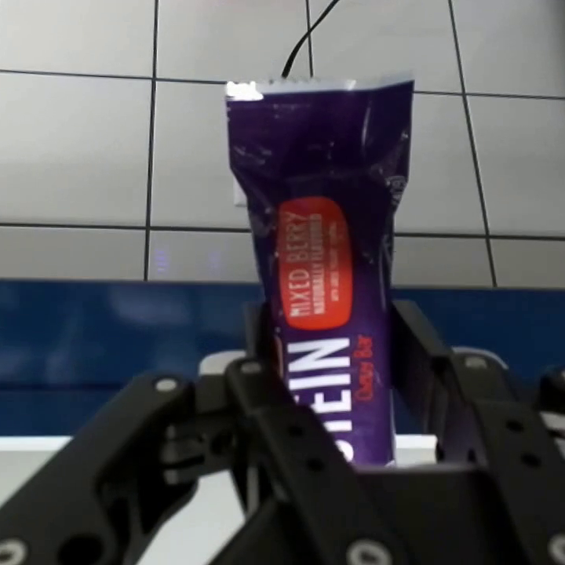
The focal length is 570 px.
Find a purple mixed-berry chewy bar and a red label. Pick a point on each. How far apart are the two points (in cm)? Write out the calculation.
Purple mixed-berry chewy bar: pixel (319, 134), depth ≈ 14.2 cm
Red label: pixel (312, 234), depth ≈ 14.8 cm
Offset in the image plane ≈ 2.4 cm
Depth offset = 14.8 - 14.2 = 0.6 cm
Total distance = √(offset in the image plane² + depth offset²) = √(2.4² + 0.6²) = 2.5 cm
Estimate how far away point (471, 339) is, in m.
0.286
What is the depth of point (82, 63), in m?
0.708
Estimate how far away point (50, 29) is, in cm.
72.0
